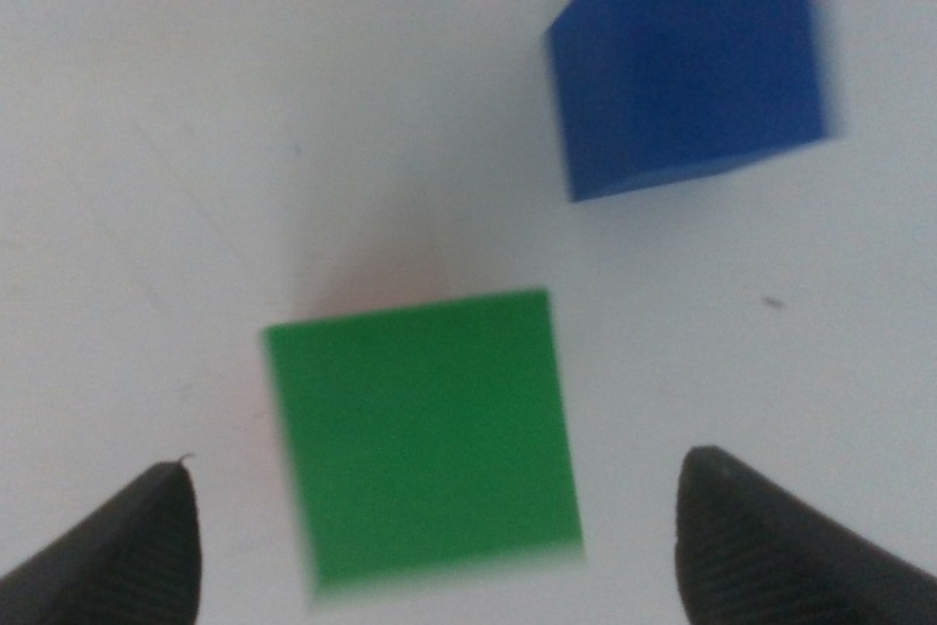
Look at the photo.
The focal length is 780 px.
In this image, how far are the gripper's fingertips from the green cube near (425, 433)?
2.5 cm
Figure out the three-component gripper-frame offset to the blue cube near (686, 87).
right 6.0 cm; up 5.1 cm; forward 9.2 cm
